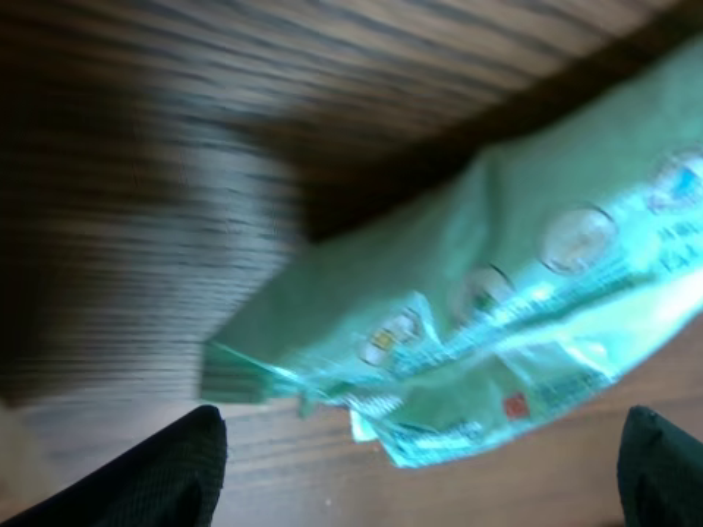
Q1. Give the depth of the pale green packet near (453, 322) relative to the camera. [m] Digits only.
A1. 0.082

Q2. What lateral and vertical jog brings the TCP onto the line toward the pale green packet near (453, 322), in m? Digits only. Positive means right and down.
A2. (0.008, -0.027)

